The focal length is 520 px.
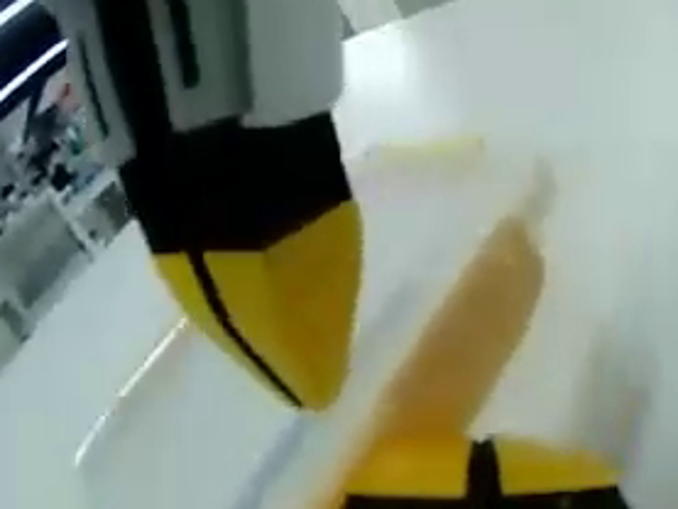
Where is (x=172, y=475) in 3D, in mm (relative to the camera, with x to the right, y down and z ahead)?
(-108, 134, 285)

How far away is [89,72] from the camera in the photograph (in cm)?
10.6

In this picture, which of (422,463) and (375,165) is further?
(375,165)

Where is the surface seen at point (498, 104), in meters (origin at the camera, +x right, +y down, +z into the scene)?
(0.126, -0.122, 0.391)

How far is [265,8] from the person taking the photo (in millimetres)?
71

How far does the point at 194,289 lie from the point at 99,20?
0.06 m

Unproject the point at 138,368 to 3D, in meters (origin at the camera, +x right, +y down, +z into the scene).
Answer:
(-0.180, 0.101, 0.425)

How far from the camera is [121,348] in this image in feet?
1.60

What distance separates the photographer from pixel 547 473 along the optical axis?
0.08 meters

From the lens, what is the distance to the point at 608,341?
177 millimetres

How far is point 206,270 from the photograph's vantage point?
0.11 meters

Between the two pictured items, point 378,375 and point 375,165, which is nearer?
point 378,375

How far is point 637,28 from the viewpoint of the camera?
13.79 inches

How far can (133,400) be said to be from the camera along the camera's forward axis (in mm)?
388

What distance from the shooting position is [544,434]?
0.551 feet

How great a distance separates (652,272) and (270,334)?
0.536 ft

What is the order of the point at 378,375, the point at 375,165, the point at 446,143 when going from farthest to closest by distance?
the point at 375,165
the point at 446,143
the point at 378,375

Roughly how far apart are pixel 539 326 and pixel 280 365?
136 mm

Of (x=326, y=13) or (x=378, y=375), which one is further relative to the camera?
(x=378, y=375)

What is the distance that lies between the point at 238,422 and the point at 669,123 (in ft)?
0.99

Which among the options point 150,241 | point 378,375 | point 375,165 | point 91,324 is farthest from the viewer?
point 91,324

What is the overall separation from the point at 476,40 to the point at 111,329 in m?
0.54

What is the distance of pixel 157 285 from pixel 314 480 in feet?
1.28
